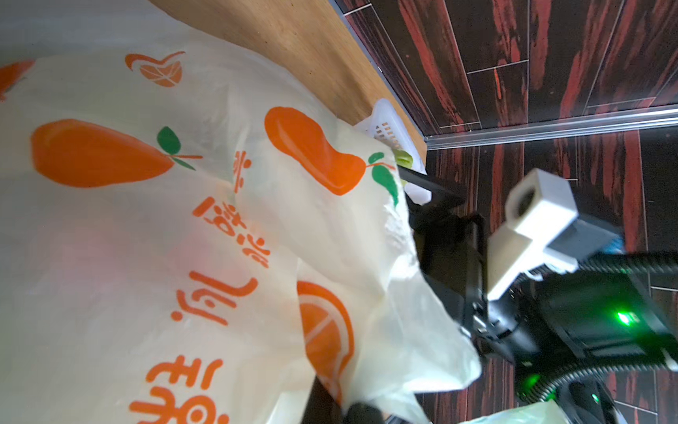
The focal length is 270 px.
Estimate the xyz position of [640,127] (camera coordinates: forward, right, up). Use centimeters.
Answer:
(60.9, 69.8, 18.4)

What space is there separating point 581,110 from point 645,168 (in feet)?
0.590

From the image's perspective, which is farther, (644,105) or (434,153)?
(434,153)

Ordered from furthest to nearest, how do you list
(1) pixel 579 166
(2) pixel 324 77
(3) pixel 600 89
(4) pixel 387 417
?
(1) pixel 579 166 → (3) pixel 600 89 → (2) pixel 324 77 → (4) pixel 387 417

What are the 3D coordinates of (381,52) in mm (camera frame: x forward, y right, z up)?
(549, 89, 310)

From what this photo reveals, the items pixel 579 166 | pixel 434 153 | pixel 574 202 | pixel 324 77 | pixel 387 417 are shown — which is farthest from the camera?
pixel 434 153

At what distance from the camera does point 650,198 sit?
583 mm

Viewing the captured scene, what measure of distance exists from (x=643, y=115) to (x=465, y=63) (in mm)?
442

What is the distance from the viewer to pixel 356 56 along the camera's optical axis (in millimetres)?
489

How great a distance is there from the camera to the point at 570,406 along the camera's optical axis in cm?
21.4

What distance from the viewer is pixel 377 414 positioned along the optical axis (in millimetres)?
68

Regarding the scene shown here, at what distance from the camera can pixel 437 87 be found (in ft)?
2.047

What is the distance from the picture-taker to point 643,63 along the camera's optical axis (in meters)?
0.472

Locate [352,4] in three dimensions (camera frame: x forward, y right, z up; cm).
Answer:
(45.6, 2.3, 33.7)

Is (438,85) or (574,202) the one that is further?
(438,85)

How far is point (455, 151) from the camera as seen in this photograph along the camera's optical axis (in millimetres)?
839

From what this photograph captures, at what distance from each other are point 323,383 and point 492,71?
65.2 centimetres

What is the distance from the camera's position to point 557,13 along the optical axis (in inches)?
16.00

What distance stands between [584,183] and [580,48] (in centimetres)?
32.9

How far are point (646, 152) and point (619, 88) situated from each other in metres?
0.176

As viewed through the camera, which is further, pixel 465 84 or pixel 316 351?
pixel 465 84

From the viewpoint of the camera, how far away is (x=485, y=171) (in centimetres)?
77.9

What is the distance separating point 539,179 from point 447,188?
80 millimetres
